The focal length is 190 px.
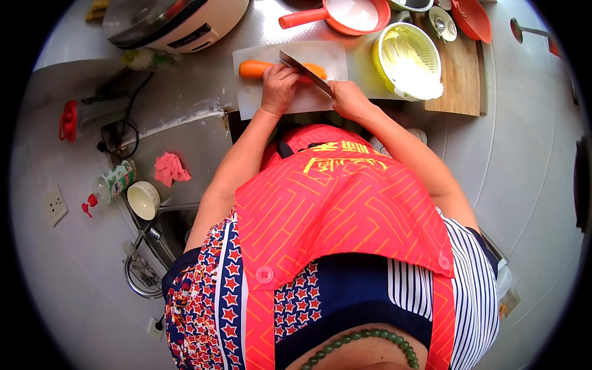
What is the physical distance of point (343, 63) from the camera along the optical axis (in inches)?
16.39

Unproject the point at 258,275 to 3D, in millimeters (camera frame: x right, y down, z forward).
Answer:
(-36, 79, 147)

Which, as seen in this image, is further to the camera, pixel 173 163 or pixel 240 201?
pixel 173 163

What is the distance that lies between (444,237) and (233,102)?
52.8 cm

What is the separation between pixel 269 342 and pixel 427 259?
0.143m

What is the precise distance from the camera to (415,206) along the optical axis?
166 mm

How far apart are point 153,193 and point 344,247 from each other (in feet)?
2.134

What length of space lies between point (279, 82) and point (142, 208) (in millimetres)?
634

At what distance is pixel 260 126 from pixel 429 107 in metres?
0.524

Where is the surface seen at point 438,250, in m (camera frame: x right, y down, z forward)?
(0.135, 0.065, 0.141)

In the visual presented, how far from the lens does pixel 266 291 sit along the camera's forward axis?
138mm

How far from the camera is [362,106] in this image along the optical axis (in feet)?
1.079

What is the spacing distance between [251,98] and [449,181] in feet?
1.578

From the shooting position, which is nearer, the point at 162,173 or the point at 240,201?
the point at 240,201

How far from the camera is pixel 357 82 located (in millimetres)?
457

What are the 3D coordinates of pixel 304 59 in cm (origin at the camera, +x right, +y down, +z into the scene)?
(0.9, -31.9, 41.2)

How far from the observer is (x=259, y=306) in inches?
5.15

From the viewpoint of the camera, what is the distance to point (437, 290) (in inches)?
4.65

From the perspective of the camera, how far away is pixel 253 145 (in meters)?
0.363

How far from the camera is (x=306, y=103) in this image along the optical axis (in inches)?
18.38
